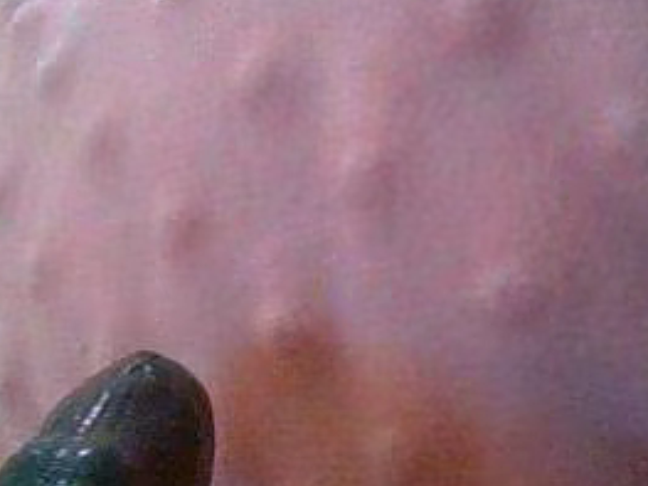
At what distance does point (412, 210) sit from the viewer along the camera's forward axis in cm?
10.0

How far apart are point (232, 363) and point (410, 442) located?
0.025 m

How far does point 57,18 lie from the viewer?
0.157 m

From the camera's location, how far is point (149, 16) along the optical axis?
5.30 inches

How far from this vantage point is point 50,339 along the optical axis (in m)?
0.138

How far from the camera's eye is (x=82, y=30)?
14.9 cm

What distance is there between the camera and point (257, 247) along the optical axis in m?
0.113

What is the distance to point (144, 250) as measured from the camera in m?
0.126

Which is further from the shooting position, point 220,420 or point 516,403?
point 220,420

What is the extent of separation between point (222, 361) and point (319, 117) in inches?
1.18

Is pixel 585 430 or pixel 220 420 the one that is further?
pixel 220 420

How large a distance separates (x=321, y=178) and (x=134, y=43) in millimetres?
42

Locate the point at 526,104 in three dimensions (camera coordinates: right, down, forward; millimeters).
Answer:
(19, -13, 93)

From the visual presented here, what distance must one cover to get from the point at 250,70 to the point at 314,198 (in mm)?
19

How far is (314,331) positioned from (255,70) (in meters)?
0.031

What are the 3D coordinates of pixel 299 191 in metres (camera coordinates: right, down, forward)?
(-0.002, -0.005, 0.109)

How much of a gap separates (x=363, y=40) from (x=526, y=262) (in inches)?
1.18

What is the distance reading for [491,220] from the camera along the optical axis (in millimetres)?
94

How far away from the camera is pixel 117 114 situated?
0.439 ft

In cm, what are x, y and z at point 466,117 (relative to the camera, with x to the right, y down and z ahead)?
(1.4, -1.2, 9.6)
